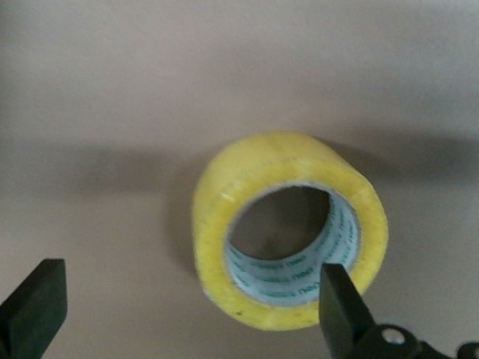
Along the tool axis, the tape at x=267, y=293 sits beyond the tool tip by 9cm.
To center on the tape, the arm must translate right.
